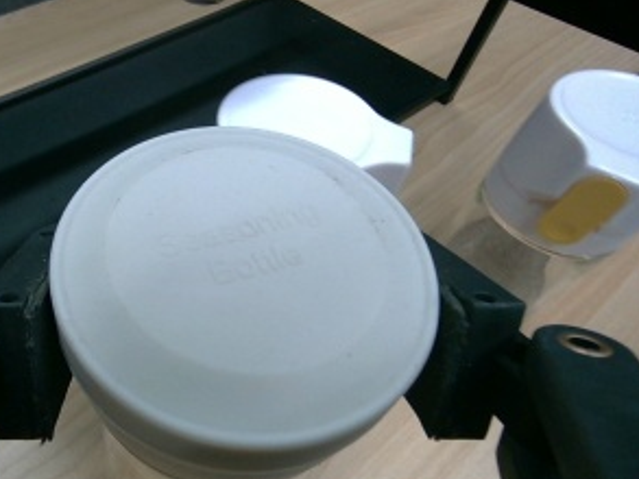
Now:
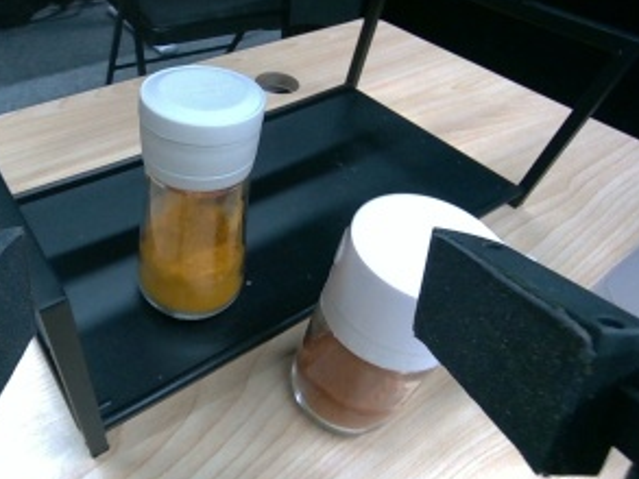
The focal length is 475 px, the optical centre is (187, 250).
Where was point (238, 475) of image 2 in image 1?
hidden
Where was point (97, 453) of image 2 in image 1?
hidden
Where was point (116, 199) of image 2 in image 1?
[24, 126]
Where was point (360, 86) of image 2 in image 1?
out of view
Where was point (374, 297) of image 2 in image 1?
hidden
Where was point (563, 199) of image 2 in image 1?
[495, 92]
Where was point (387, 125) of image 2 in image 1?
[315, 28]
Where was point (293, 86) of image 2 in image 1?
out of view
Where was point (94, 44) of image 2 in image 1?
out of view
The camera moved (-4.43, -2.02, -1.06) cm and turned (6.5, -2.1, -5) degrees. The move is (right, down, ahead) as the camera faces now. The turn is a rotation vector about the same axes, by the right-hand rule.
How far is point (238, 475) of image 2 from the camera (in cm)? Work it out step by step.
In image 1: hidden, so can't triangulate
Estimated depth ≈ 24.5 cm
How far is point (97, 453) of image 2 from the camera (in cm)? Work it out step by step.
In image 1: hidden, so can't triangulate
Estimated depth ≈ 24.7 cm
